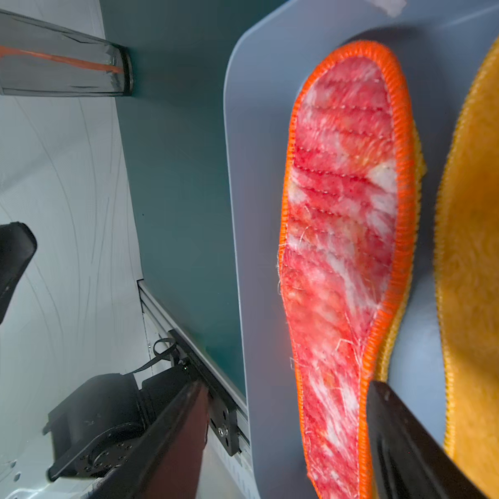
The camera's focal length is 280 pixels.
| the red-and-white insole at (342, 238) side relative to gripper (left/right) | Right |
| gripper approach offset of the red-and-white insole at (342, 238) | 46 mm |
